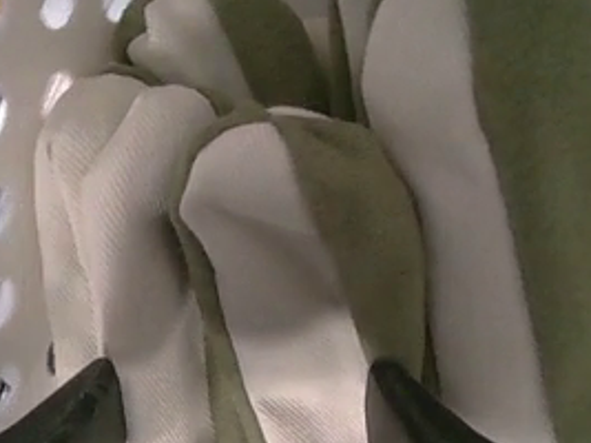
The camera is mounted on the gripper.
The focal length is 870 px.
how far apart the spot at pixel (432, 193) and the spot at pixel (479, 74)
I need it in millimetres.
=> 18 millimetres
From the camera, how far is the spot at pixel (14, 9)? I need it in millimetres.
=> 122 millimetres
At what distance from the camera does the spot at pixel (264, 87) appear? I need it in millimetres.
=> 133 millimetres
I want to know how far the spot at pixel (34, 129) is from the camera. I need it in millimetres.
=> 131 millimetres
